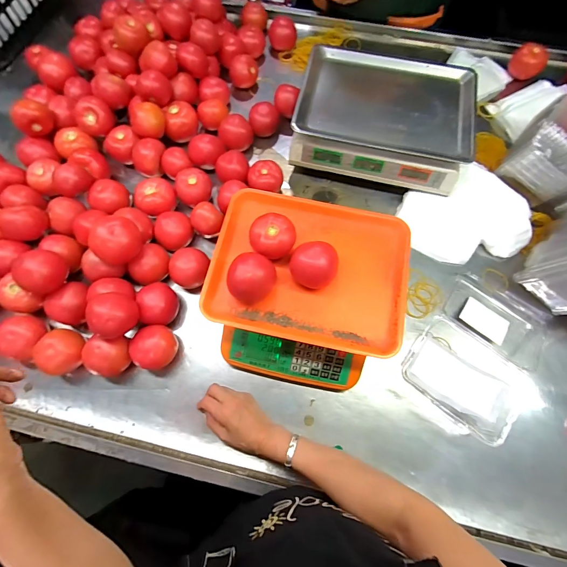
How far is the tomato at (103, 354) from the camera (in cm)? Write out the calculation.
Edges: (81, 358), (130, 359)
Actual span ≈ 8.2 cm
Span in the image = √((130 - 81)² + (359 - 358)²) = 49 px
Focal length ≈ 320 px
Depth = focal length × actual span / span in the image = 320 × 8.2 / 49 = 53.6 cm
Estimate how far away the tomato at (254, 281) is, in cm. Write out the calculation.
Edges: (250, 252), (250, 305)
Actual span ≈ 7.6 cm
Span in the image = 305 - 252 = 53 px
Depth = focal length × actual span / span in the image = 320 × 7.6 / 53 = 45.9 cm
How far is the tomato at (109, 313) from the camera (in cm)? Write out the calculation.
Edges: (85, 316), (139, 316)
Actual span ≈ 8.5 cm
Span in the image = 139 - 85 = 54 px
Depth = focal length × actual span / span in the image = 320 × 8.5 / 54 = 50.4 cm
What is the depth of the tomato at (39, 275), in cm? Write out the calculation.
Edges: (10, 271), (69, 271)
Actual span ≈ 9.7 cm
Span in the image = 69 - 10 = 59 px
Depth = focal length × actual span / span in the image = 320 × 9.7 / 59 = 52.6 cm
